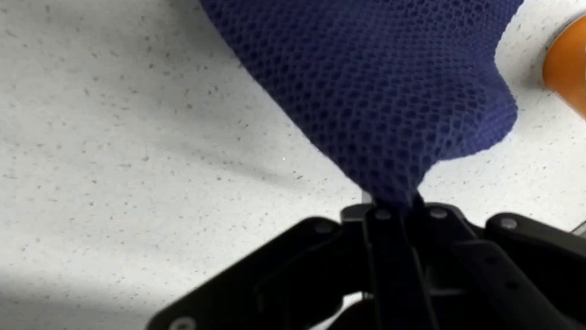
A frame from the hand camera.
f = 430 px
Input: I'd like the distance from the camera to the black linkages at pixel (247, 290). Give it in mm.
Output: Somewhere near 96 millimeters.
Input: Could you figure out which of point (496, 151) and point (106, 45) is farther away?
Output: That would be point (496, 151).
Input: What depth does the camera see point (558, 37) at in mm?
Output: Somewhere near 235 millimeters.
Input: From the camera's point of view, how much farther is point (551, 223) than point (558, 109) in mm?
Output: By about 90 millimeters.
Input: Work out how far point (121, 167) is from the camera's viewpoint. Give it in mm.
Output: It's 256 millimeters away.
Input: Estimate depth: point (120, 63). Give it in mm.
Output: About 212 millimeters.
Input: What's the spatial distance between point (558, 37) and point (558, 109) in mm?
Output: 64 millimeters or so.
